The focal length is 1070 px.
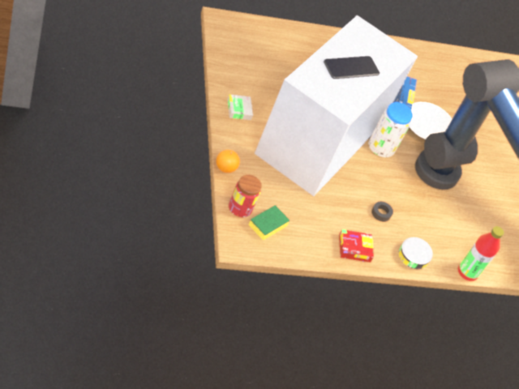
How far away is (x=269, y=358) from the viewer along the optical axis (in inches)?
143.27

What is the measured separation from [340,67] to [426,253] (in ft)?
1.763

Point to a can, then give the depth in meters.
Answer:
(415, 253), 2.796 meters

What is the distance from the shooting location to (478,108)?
2800 millimetres

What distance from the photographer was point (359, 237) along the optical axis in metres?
2.789

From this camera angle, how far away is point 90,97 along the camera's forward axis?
415.9 cm

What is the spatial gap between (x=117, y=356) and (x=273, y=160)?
1.001 m

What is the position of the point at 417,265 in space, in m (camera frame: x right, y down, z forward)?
(0.412, 0.185, 2.789)

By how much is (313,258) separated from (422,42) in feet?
3.296

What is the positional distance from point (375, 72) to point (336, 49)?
123 mm

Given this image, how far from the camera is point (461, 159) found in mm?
2944

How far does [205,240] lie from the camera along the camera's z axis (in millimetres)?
3878

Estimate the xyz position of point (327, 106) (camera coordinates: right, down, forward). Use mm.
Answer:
(170, -220, 2674)

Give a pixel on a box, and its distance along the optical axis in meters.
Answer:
[240,107], 2.975 meters

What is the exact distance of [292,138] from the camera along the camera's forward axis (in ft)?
9.168

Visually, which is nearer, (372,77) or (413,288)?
(372,77)

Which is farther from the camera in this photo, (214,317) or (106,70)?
(106,70)

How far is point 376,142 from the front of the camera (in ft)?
9.849

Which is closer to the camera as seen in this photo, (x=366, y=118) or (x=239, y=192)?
(x=239, y=192)
